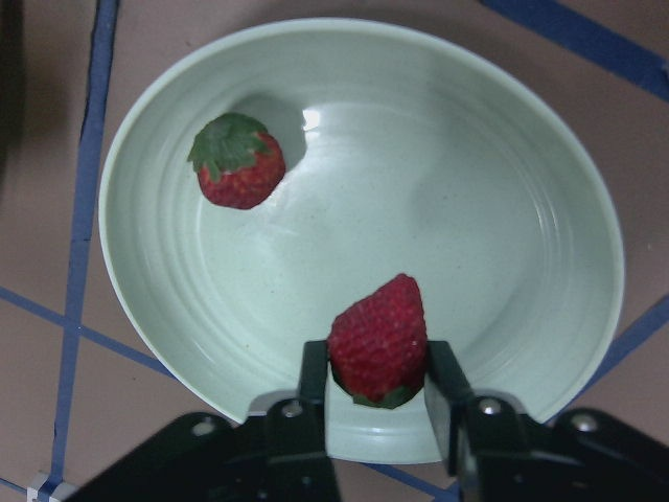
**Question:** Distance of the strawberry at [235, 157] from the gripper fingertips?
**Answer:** Approximately 8.3 centimeters.

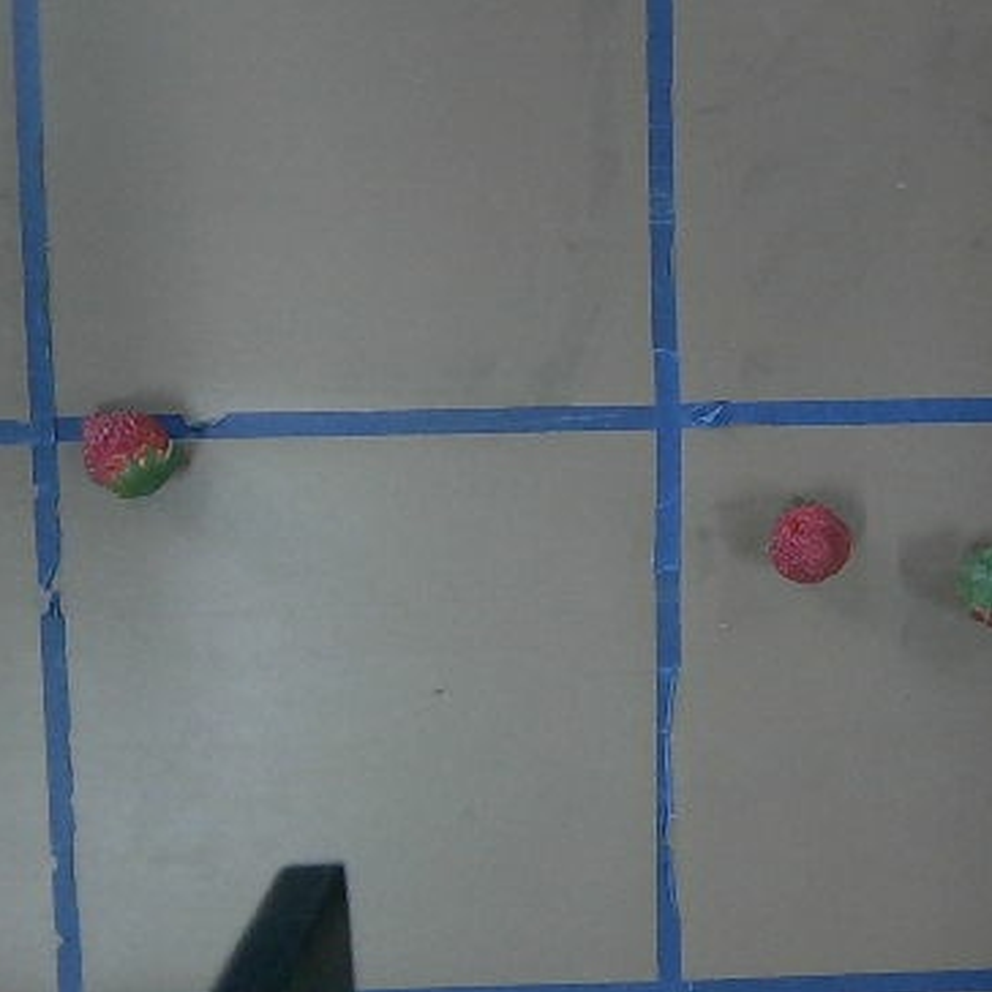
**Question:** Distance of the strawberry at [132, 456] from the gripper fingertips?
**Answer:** Approximately 36.8 centimeters.

